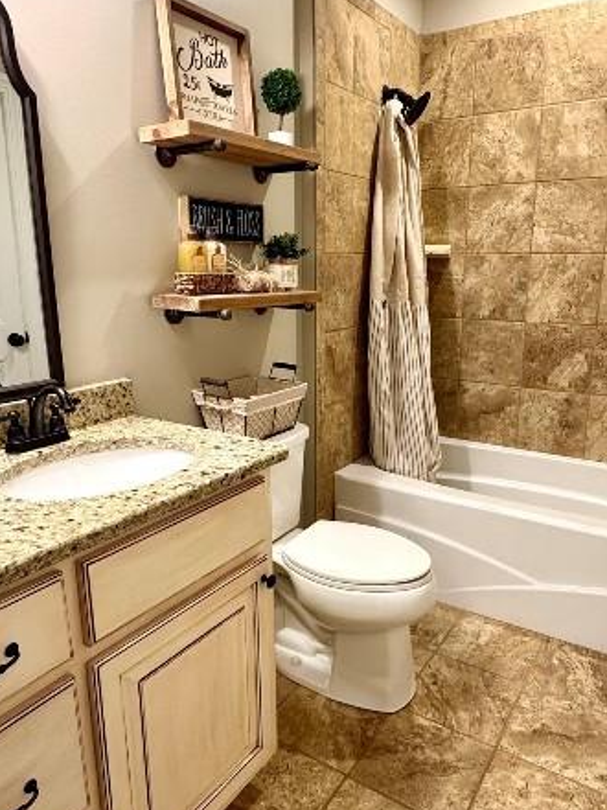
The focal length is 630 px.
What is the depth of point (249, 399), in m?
1.89
